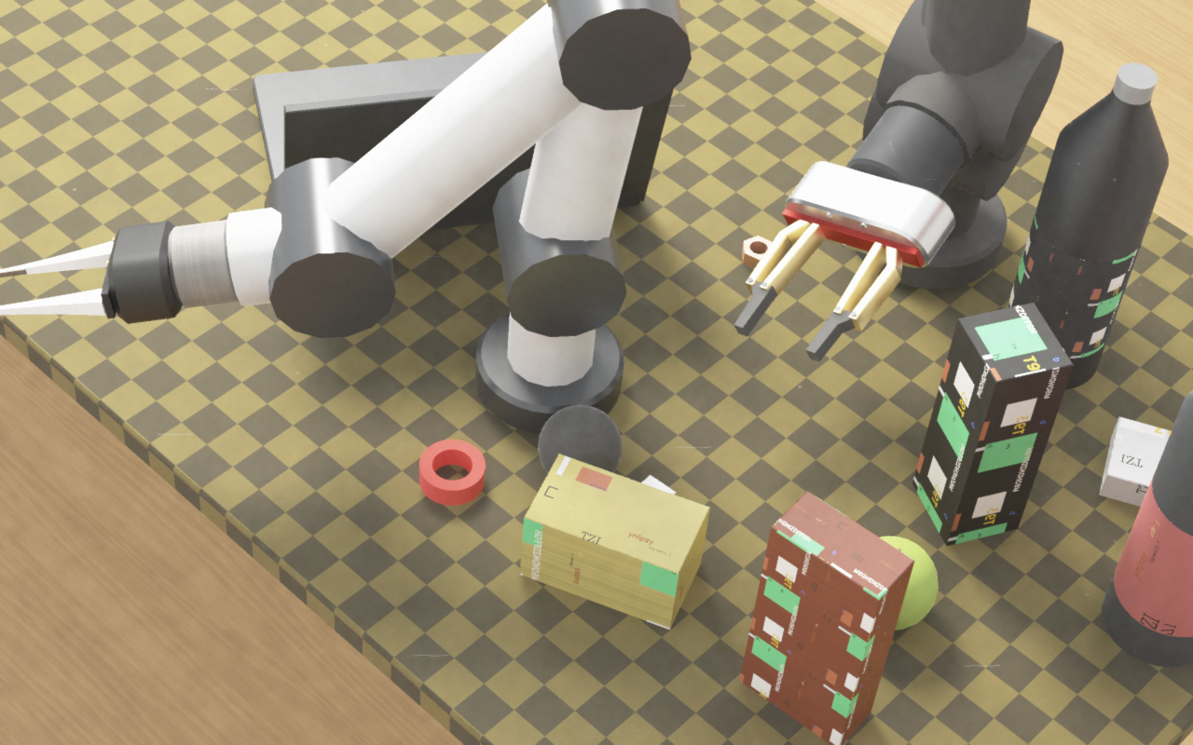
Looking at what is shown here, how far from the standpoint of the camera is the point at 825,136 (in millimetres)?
2086

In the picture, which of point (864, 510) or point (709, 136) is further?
point (709, 136)

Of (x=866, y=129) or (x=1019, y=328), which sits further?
(x=866, y=129)

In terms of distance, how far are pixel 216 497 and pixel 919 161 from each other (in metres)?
0.61

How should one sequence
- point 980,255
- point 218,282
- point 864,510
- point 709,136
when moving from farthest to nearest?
point 709,136 → point 980,255 → point 864,510 → point 218,282

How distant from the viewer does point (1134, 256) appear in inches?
70.69

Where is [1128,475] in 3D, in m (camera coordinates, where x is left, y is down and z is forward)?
(-0.428, 0.083, 1.798)

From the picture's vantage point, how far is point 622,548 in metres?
1.66

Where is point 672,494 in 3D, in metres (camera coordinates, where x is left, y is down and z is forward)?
(-0.060, 0.096, 1.761)

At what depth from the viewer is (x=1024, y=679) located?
1.69m

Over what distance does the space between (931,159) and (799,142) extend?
32.9cm

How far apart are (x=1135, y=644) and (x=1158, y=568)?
91 millimetres

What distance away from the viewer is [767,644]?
1.62m

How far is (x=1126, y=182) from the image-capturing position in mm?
1716

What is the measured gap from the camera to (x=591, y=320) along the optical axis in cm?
173.4

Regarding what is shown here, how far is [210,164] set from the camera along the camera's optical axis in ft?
6.58

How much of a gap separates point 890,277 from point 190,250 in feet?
1.74
